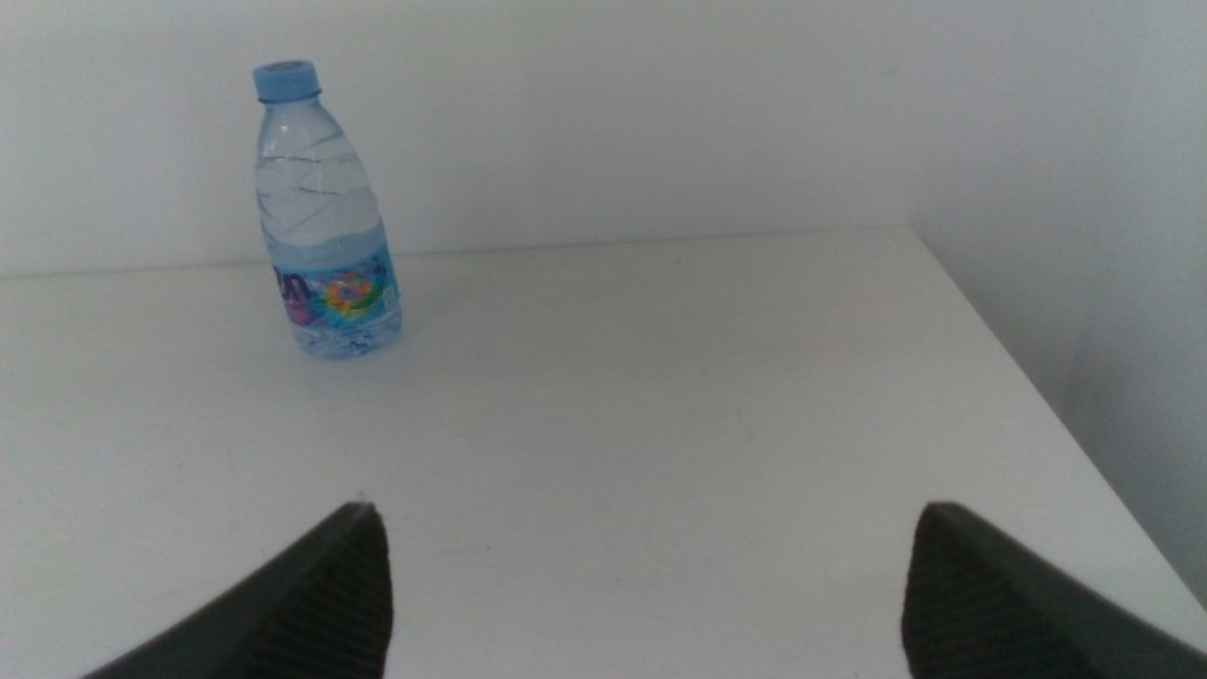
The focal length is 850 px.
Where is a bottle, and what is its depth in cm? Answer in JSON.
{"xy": [321, 219], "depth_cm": 47.6}
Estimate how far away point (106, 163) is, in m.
0.612
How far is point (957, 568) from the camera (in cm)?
10.2
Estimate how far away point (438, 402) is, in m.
0.471
